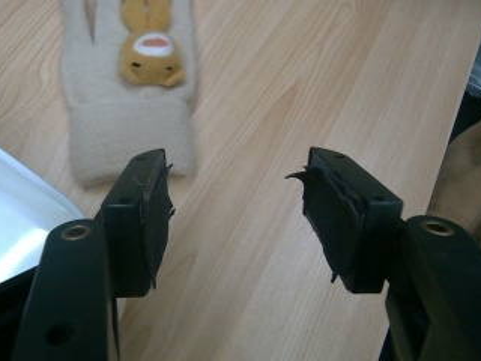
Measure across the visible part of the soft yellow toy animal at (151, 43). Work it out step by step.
Actual size: about 3.4 cm
Edge pixels: (124, 43), (175, 43)
Apparent size = 175 - 124 = 51 px
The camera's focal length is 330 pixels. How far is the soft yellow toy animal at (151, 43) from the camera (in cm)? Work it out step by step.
Depth = focal length * actual size / apparent size = 330 * 3.4 / 51 = 22.0 cm
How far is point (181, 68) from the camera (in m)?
0.22
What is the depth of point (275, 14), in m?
0.27
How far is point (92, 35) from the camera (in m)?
0.24
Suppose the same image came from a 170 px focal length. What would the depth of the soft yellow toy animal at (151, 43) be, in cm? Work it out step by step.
Depth = focal length * actual size / apparent size = 170 * 3.4 / 51 = 11.3 cm
